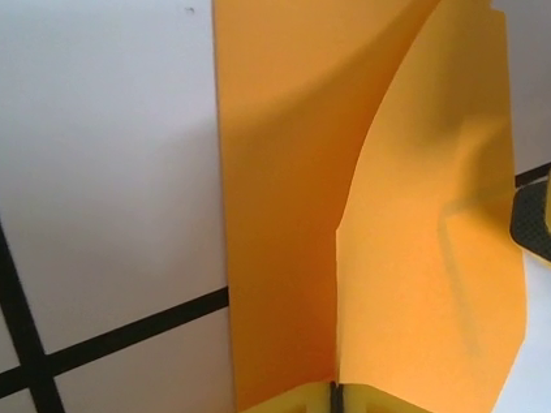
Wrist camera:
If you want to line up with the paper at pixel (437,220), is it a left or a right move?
right
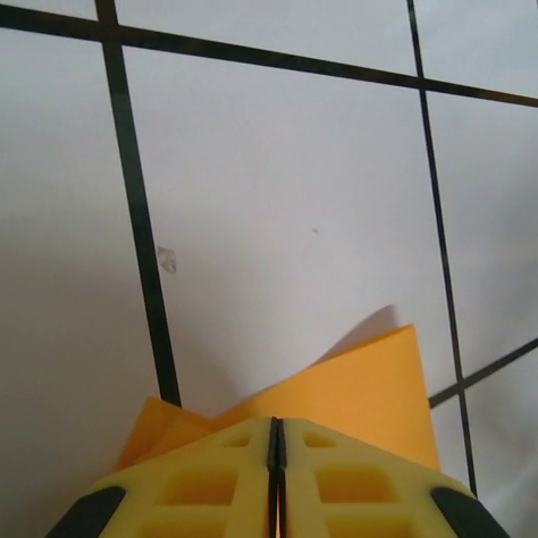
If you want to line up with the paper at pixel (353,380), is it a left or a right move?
right
